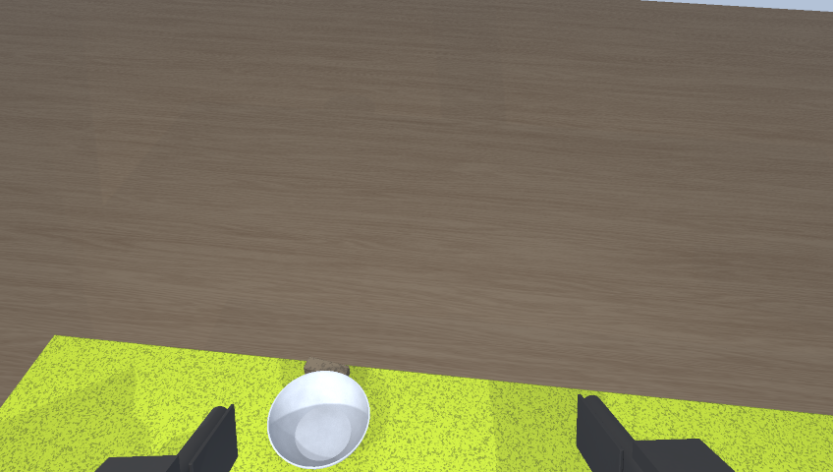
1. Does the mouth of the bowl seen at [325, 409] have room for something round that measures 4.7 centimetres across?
yes
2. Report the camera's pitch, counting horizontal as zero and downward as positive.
44°
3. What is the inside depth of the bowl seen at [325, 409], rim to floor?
3.8 centimetres
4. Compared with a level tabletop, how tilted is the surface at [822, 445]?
0°
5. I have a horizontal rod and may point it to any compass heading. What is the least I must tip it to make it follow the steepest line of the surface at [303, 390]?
62°
